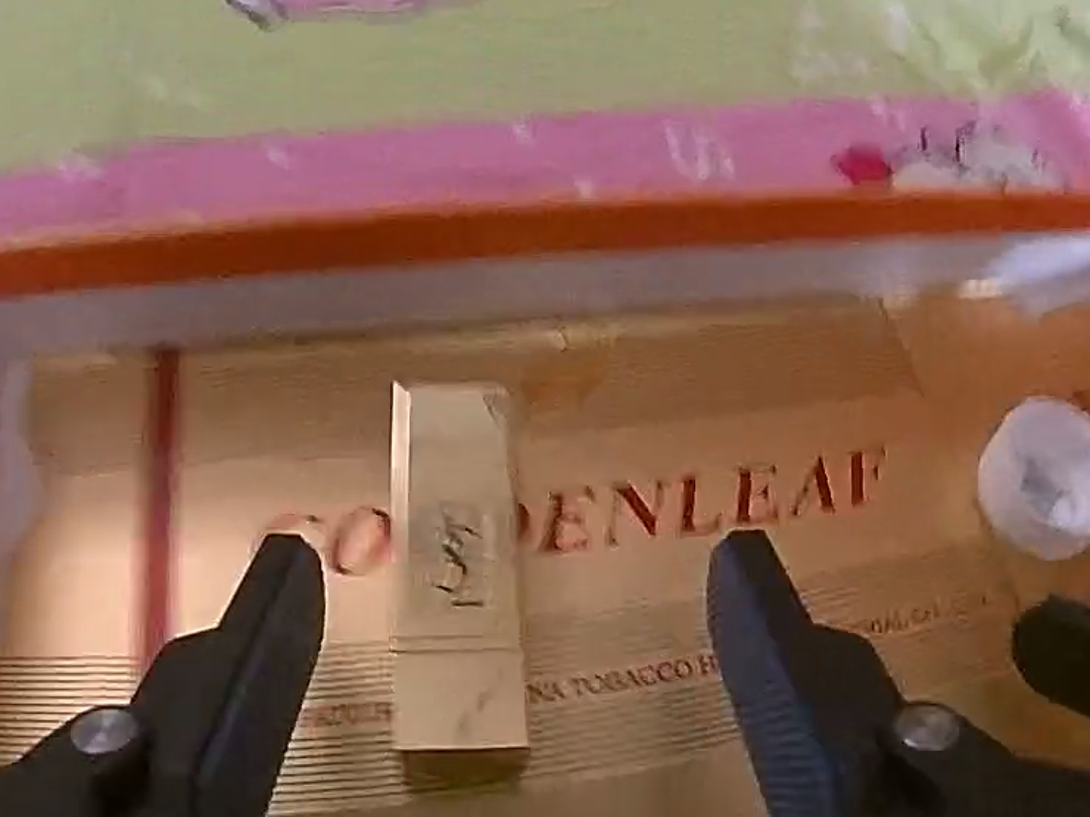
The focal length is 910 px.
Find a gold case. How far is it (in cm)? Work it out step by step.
Position in the image: (457, 585)
Endpoints: (395, 581), (517, 575)
Apparent span = sqrt((517 - 395)^2 + (581 - 575)^2) = 122 px
Physical span ≈ 1.7 cm
Distance = focal length * physical span / apparent span = 910 * 1.7 / 122 = 12.7 cm
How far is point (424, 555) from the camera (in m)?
0.126
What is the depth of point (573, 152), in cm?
20.8
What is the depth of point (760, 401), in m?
0.169
